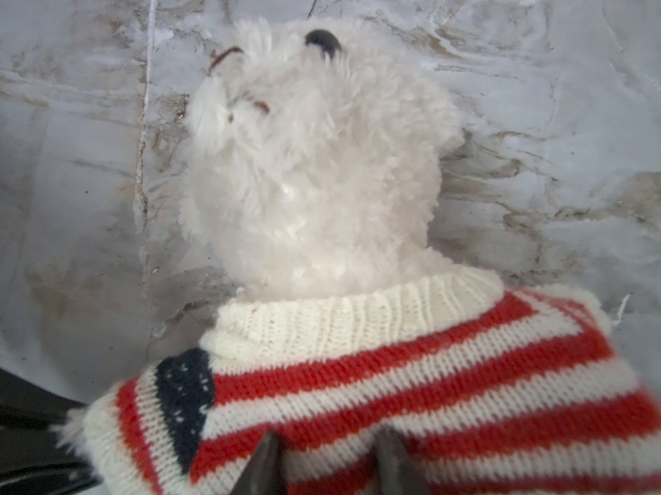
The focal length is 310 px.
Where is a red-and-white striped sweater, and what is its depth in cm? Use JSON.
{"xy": [528, 421], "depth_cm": 8.2}
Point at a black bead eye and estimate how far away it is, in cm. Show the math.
Pixel: (322, 38)
Edges: (308, 33), (340, 50)
Apparent size = √((340 − 308)² + (50 − 33)²) = 36 px
Physical size ≈ 1.5 cm
Depth = focal length × physical size ÷ apparent size = 310 × 1.5 ÷ 36 = 12.9 cm
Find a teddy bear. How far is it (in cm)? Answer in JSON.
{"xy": [365, 336], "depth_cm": 9.7}
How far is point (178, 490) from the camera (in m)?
0.10
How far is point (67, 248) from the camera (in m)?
0.21
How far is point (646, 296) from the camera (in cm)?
15.9
